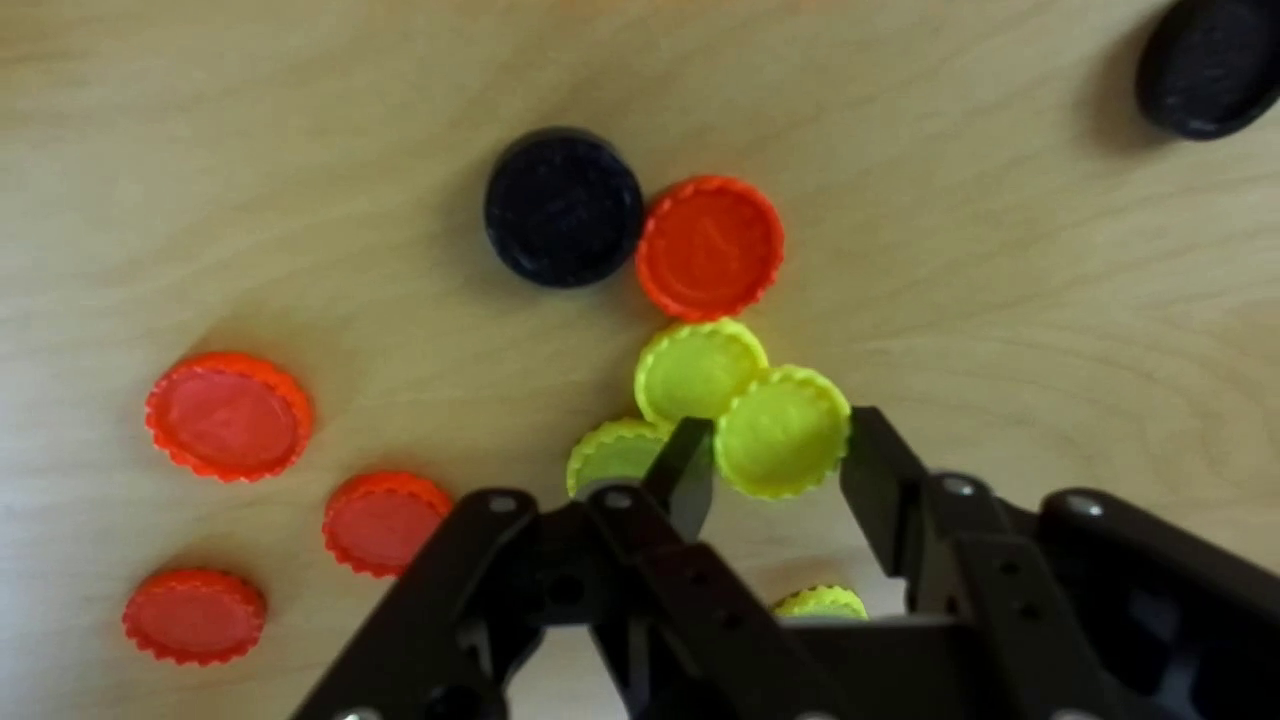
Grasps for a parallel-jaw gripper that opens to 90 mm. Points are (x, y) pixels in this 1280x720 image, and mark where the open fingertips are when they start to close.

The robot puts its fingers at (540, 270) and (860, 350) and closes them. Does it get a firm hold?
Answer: No

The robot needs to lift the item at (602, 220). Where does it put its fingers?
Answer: [[451, 162], [757, 384]]

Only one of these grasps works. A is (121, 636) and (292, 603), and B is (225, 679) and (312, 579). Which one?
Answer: A

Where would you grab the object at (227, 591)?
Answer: [[82, 588], [305, 632]]

